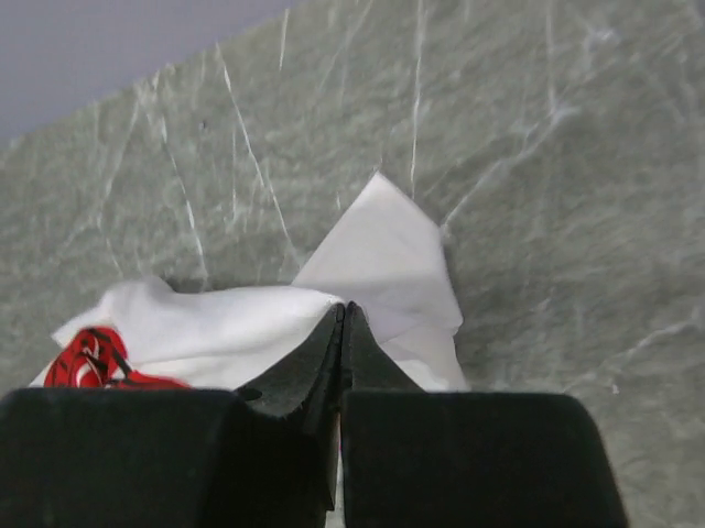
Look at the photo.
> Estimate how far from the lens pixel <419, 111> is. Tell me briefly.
40.0 centimeters.
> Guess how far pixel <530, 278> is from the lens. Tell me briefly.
Somewhere near 36.3 centimeters.
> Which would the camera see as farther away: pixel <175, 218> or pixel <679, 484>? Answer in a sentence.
Pixel <175, 218> is more distant.
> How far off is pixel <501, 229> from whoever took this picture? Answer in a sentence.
The camera is 37.2 centimeters from pixel <501, 229>.
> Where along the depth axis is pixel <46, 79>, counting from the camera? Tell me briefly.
49.8 centimeters or so.
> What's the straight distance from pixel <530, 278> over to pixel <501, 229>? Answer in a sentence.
It's about 4.8 centimeters.
